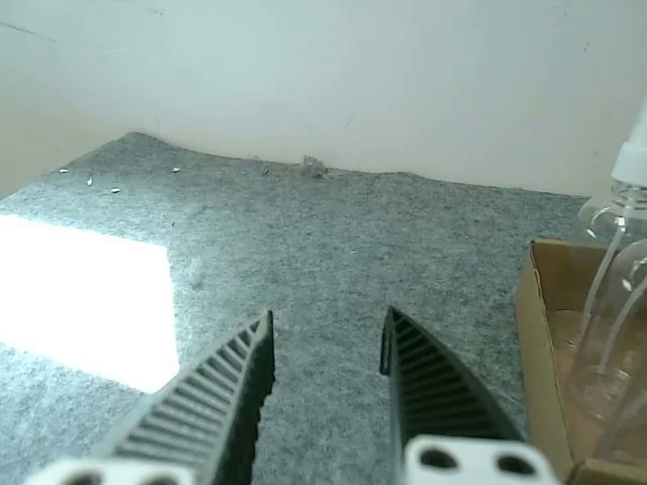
[INFO] the point at 171,198 depth from viewpoint: 463 mm
[INFO] closest to lens, the point at 204,373 or the point at 38,457: The point at 204,373
[INFO] depth reading for the point at 358,47: 429 mm
[INFO] estimated depth of the point at 79,282: 356 mm
[INFO] sensor-to-point at 400,88 distance: 437 mm
